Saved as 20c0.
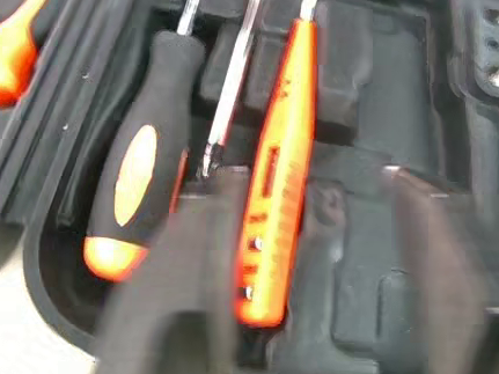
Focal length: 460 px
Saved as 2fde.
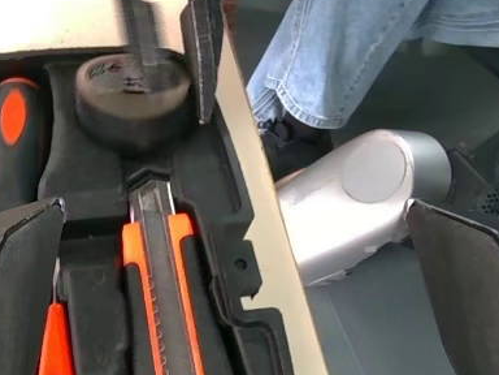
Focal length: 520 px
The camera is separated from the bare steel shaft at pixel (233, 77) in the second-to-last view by 15.9 cm.
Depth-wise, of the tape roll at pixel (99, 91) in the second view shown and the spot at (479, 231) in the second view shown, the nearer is the spot at (479, 231) in the second view shown.
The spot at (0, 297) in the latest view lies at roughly 6.8 cm from the camera.
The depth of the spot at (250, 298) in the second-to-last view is 12.7 cm.
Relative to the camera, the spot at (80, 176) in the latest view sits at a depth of 21.1 cm.
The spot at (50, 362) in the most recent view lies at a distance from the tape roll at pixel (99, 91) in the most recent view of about 11.1 cm.
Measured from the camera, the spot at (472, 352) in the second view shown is 8.5 cm away.
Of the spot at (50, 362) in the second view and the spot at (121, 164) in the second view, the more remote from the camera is the spot at (121, 164) in the second view.
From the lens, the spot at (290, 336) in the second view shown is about 21.0 cm away.
